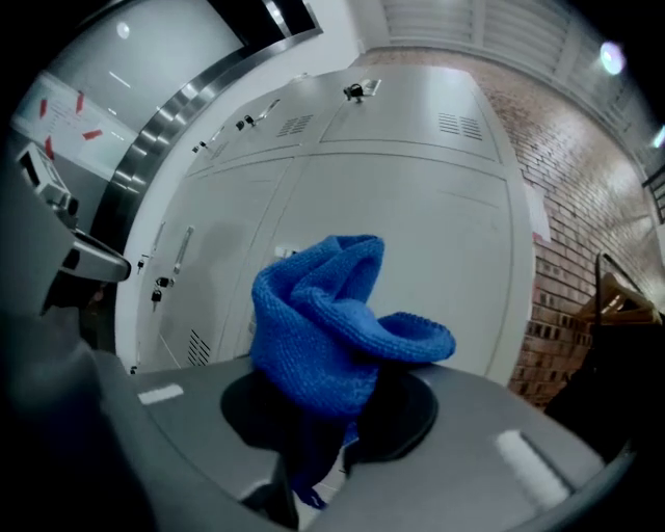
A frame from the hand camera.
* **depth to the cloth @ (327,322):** 6.9 cm
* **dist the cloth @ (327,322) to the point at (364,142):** 22.8 cm
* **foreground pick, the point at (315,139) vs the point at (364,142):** the point at (364,142)
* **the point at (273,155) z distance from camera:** 23.5 cm
